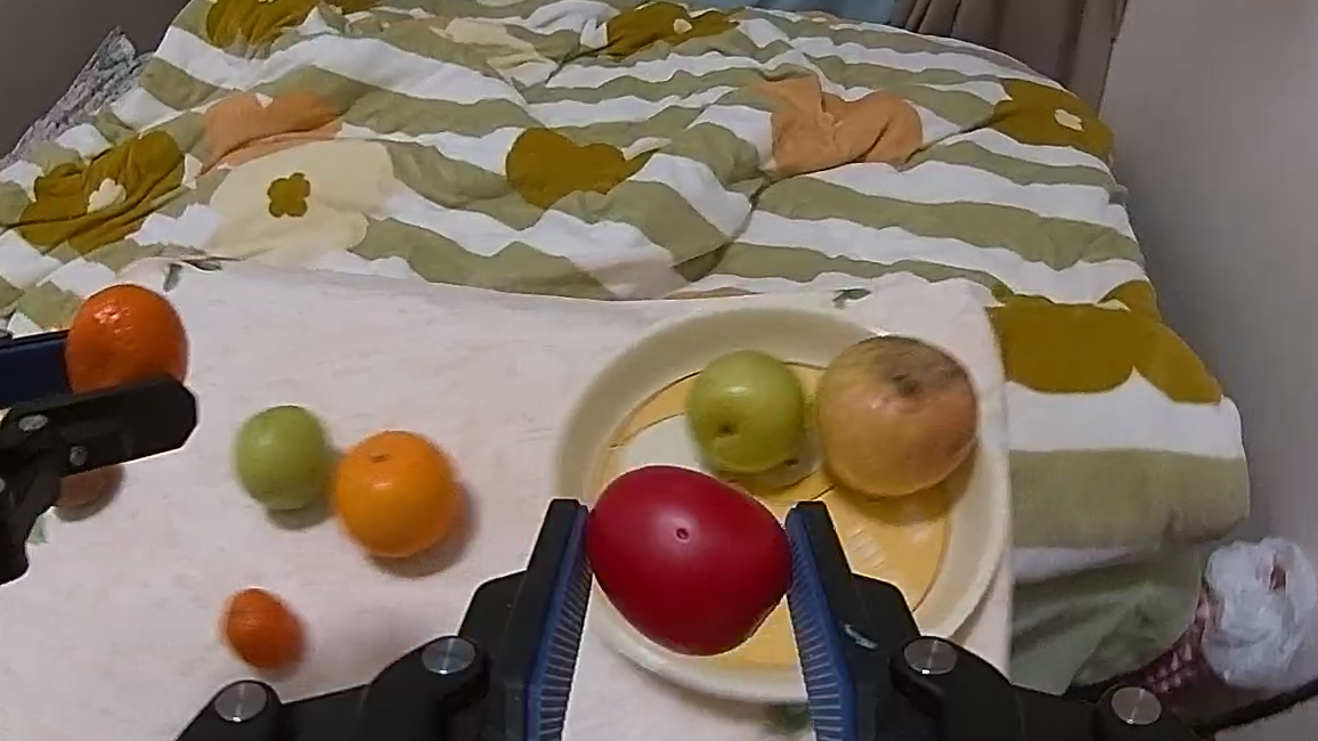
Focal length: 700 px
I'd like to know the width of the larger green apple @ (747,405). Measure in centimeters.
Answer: 5.1 centimeters
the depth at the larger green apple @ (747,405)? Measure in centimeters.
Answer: 29.3 centimeters
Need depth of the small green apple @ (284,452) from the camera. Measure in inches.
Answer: 11.2 inches
